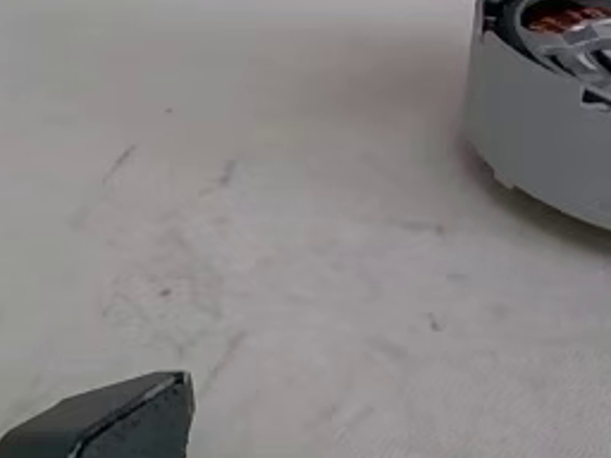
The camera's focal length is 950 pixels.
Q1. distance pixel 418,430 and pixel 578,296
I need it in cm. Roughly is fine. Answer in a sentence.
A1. Pixel 418,430 and pixel 578,296 are 5 cm apart.

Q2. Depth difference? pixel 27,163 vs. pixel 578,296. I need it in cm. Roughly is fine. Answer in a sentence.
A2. Seen from the camera, pixel 27,163 lies further off than pixel 578,296 by about 4 cm.

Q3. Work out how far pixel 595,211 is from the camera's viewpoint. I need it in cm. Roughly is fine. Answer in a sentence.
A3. Pixel 595,211 sits 17 cm from the camera.

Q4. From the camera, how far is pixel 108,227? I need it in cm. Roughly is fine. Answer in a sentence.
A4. Relative to the camera, pixel 108,227 sits at a depth of 18 cm.

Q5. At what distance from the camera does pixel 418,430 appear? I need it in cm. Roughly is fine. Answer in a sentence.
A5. Pixel 418,430 has a depth from the camera of 13 cm.

